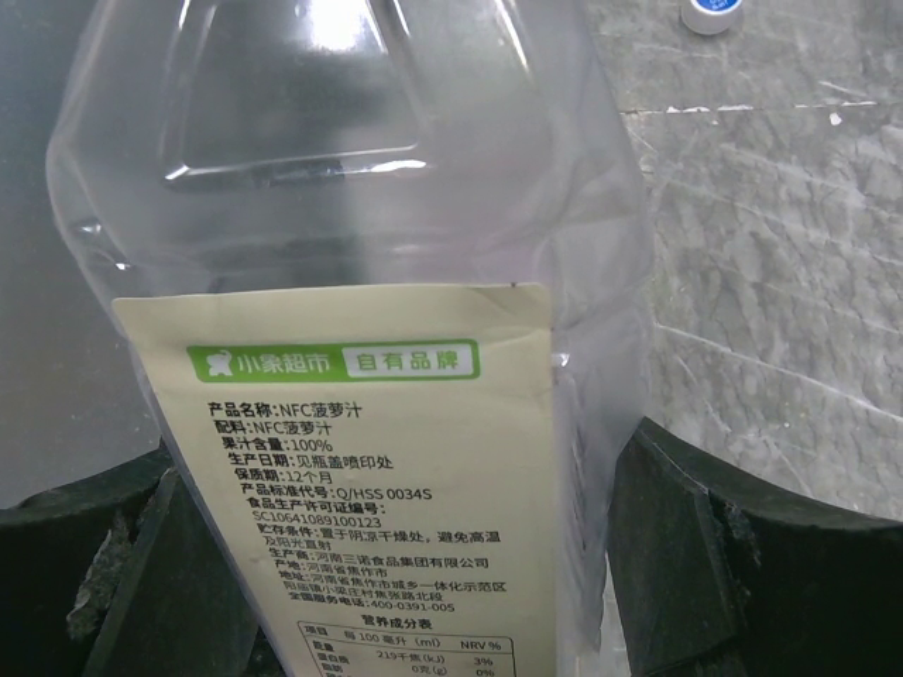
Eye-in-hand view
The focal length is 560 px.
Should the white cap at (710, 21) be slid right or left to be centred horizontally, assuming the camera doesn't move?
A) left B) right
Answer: A
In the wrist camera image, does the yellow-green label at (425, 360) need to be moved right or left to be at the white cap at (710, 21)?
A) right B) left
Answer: A
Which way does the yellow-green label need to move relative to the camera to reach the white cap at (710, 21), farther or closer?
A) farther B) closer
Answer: A
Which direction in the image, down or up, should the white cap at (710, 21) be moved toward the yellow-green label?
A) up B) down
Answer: B
